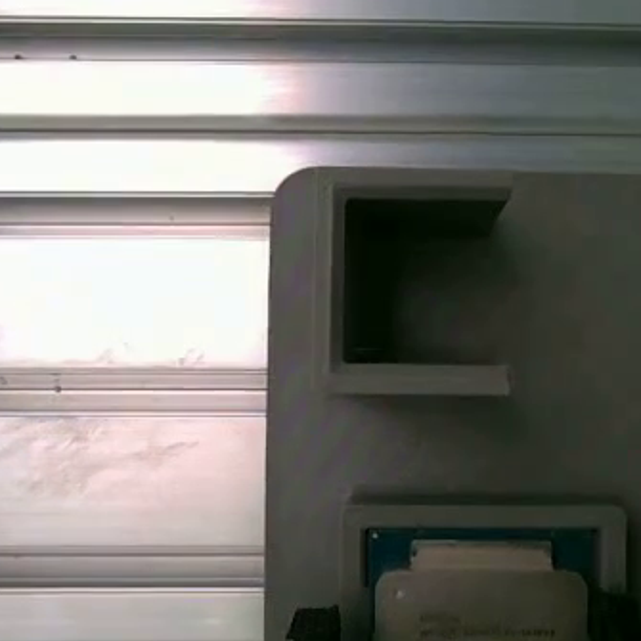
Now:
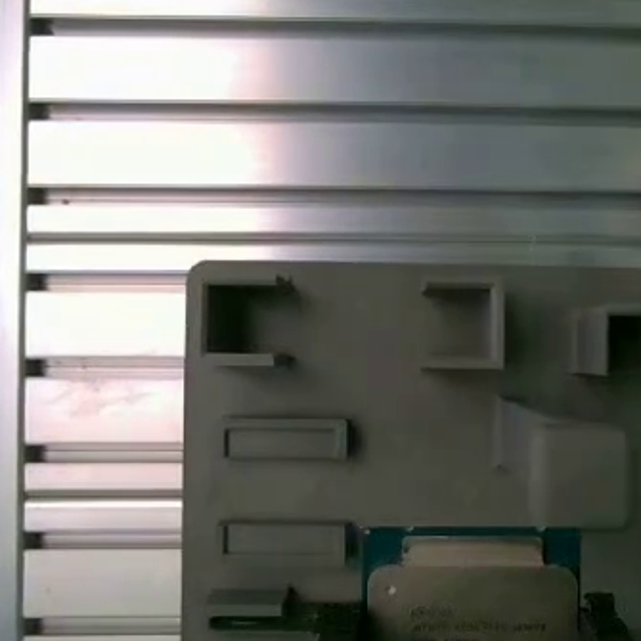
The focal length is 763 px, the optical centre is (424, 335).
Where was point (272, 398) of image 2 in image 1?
[448, 458]
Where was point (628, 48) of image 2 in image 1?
out of view
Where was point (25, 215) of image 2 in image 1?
out of view
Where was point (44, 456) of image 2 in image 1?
out of view
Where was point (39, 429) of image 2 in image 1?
out of view
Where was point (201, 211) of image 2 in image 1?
[294, 72]
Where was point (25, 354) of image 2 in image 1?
out of view
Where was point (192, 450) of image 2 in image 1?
[279, 567]
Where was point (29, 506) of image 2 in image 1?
out of view
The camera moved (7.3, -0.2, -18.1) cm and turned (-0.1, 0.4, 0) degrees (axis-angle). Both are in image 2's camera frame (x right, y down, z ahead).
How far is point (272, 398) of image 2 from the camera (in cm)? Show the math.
Match in image 1: (448, 458)
Lens distortion: small
Corrected for the turn = (448, 458) rotated by (0.1, -0.4, 0) degrees = (443, 457)
Parallax in x = 443 − 272 = 171 px
Pixels from centre = 443 − 424 = 19 px
Depth = (focal length × move right − pixels from centre × move ahead) / parallax = (763 × 7.3 − 19 × (-18.1)) / 171 = (5569.9 − (-343.9)) / 171 = 5913.8 / 171 = 34.6 cm
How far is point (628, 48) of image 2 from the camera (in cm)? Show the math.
Match in image 1: out of view, so can't triangulate
Depth ≈ 36.1 cm
